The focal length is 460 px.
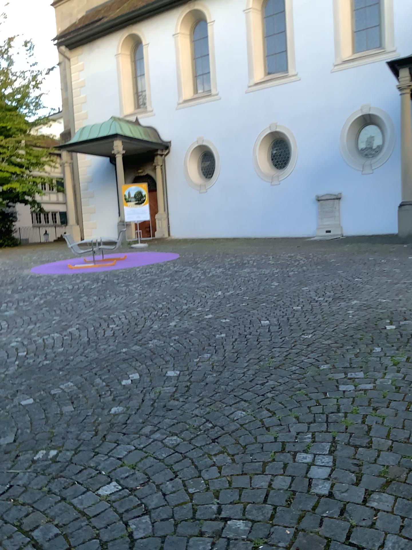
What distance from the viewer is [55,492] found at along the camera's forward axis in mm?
2107

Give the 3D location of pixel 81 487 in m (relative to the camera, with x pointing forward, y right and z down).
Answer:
(2.12, -0.57, 1.02)

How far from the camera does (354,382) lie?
2.92 metres

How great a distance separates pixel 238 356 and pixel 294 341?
1.81ft

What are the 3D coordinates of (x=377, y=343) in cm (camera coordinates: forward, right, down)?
(360, 136, 59)

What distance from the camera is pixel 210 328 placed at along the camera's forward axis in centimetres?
469

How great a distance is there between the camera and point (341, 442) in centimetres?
223

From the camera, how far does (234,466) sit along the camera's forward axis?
2145mm

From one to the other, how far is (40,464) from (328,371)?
6.27 ft

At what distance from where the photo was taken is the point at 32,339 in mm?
4805

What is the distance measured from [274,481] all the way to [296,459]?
188 mm

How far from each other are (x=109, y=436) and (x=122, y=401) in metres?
0.47

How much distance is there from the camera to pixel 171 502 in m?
1.94

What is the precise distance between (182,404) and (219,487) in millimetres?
963

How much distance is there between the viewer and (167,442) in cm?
244

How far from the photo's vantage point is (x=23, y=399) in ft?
10.6

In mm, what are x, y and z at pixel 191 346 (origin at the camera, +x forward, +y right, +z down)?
(4172, -129, 703)
